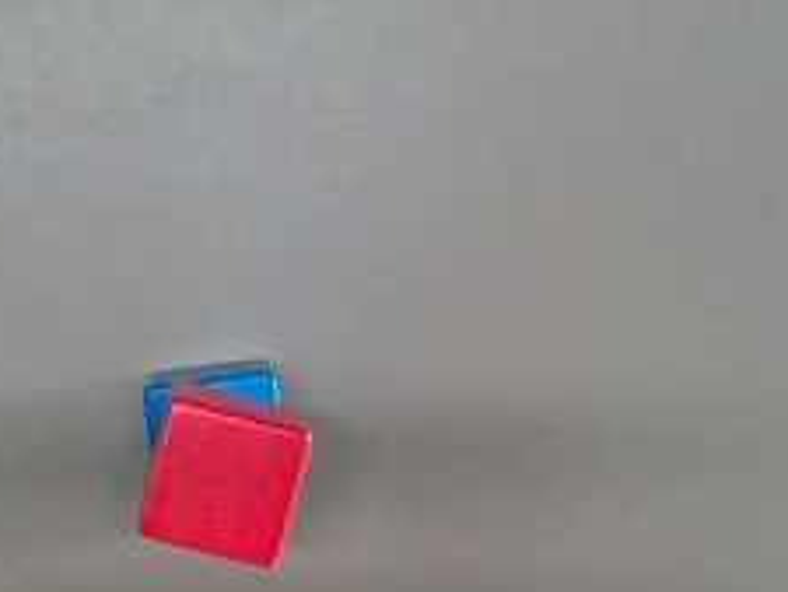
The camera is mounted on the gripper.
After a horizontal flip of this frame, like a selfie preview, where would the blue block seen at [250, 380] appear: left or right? Right.
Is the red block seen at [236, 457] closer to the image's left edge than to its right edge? Yes.
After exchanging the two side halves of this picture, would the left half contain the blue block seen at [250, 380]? No.
